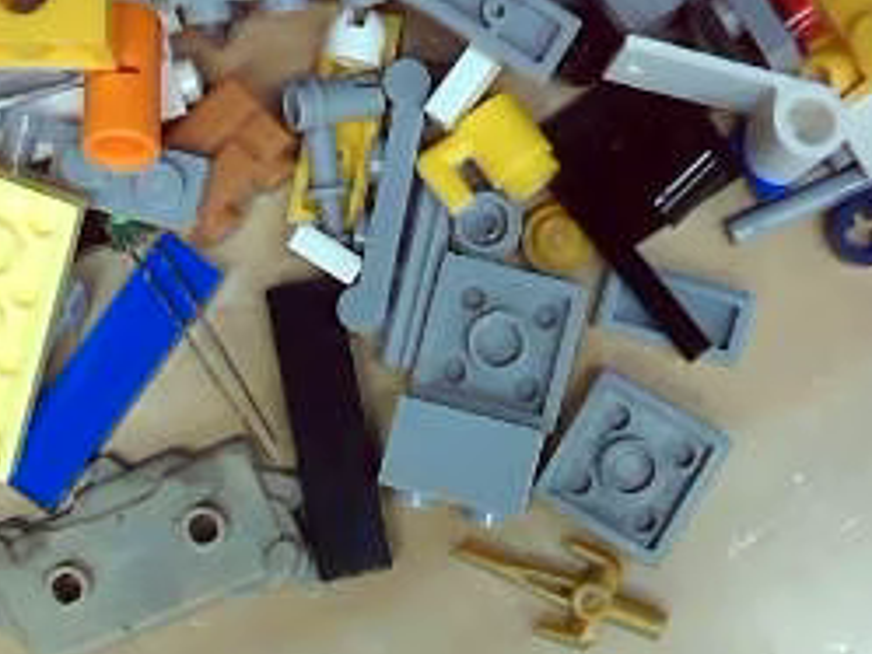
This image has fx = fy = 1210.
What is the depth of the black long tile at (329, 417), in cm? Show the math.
Actual size ≈ 4.5 cm
Endpoints: (310, 278), (351, 575)
Size in the image = sqrt((351 - 310)^2 + (575 - 278)^2) = 300 px
Distance = focal length * actual size / size in the image = 1210 * 4.5 / 300 = 18.1 cm
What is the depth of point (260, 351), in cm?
18.2
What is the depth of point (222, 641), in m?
0.193
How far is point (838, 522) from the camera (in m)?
0.191
